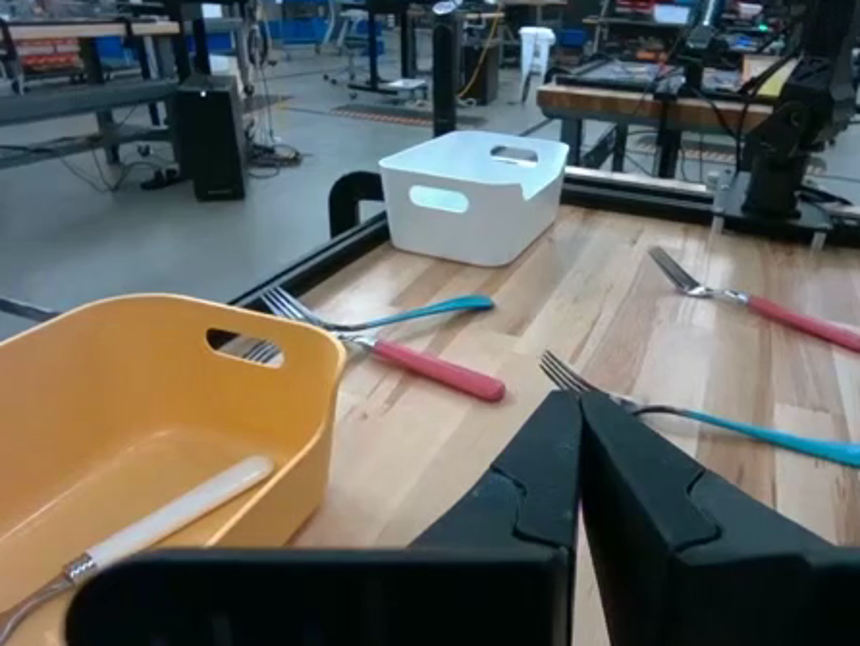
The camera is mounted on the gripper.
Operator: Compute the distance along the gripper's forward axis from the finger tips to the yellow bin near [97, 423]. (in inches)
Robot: 6.8
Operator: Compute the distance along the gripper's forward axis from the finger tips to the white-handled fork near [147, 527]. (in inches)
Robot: 5.0
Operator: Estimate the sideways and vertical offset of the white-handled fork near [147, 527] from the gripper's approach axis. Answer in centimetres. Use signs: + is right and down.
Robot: [-17.7, 12.6]
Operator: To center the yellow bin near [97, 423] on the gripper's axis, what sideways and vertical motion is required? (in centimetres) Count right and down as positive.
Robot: [-22.2, 10.0]
